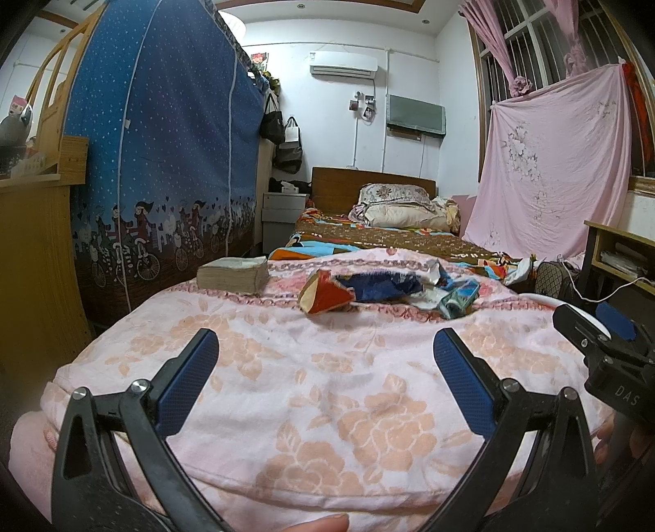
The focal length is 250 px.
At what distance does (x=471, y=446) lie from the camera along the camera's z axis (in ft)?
0.316

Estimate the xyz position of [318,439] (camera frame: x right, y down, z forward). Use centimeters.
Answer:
(-0.2, 9.8, 11.3)

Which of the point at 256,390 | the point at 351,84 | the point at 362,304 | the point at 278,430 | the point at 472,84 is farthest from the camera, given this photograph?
the point at 351,84

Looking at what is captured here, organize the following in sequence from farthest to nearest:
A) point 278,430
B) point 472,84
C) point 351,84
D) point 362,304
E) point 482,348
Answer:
point 351,84, point 472,84, point 362,304, point 482,348, point 278,430

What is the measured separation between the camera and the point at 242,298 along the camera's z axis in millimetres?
306

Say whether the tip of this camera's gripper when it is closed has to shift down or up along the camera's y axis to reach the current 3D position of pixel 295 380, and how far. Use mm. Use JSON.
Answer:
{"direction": "down", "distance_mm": 47}

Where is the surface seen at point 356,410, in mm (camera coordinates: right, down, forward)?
(21, 94, 137)

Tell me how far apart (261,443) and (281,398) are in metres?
0.036

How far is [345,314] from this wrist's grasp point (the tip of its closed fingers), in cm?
13.9

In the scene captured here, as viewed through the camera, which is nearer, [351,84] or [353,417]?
[353,417]

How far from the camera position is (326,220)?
2176 mm

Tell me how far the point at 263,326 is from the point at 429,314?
0.623 ft

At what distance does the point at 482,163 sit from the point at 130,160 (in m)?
2.330

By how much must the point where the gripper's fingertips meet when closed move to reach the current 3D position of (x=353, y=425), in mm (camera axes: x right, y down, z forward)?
(18, 62, -5)

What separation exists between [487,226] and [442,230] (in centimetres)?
55.8

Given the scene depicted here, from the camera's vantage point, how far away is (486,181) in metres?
1.638

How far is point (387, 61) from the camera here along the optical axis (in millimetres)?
2278

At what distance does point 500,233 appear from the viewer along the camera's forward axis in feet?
4.780

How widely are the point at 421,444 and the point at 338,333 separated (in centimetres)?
14.6

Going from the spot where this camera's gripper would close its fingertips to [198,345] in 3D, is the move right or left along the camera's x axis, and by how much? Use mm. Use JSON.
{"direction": "left", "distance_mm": 50}

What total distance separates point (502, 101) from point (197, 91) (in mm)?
2108

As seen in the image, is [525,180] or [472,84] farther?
[472,84]

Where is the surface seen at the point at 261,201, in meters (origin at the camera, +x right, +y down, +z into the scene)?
(-0.575, -0.554, 2.255)

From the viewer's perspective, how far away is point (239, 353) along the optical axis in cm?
18.4

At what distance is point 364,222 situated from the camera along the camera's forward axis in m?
2.178

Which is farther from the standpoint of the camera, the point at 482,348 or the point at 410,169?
the point at 410,169

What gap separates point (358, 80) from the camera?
2.368m
